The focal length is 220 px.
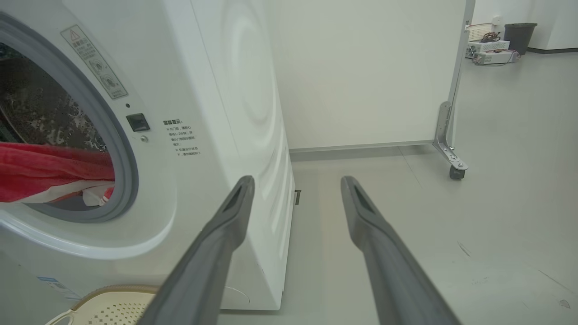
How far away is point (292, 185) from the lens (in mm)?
841

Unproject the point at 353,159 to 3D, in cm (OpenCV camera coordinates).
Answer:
(31.2, -9.0, 103.0)

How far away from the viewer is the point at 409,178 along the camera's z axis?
2.801 feet

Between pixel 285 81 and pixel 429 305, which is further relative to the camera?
pixel 285 81

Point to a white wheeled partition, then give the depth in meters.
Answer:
(361,72), 0.789 meters

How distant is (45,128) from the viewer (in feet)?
1.653

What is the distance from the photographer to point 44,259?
456mm

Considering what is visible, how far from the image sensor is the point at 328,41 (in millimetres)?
747

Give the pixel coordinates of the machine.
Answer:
(226, 113)

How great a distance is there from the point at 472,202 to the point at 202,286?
35.41 inches

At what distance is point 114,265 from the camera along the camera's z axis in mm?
435

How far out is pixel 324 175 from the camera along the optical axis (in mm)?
963

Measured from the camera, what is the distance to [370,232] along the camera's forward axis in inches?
3.20

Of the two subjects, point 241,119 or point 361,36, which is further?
point 361,36

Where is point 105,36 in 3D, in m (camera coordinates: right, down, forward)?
(-0.177, -0.139, 0.208)

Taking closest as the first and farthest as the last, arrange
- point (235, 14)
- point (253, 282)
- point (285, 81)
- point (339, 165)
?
point (235, 14), point (253, 282), point (285, 81), point (339, 165)

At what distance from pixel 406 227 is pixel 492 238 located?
22.0 cm

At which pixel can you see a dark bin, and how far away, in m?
(519,35), 2.313 m

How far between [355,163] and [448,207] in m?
0.403

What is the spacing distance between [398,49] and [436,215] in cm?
56.6
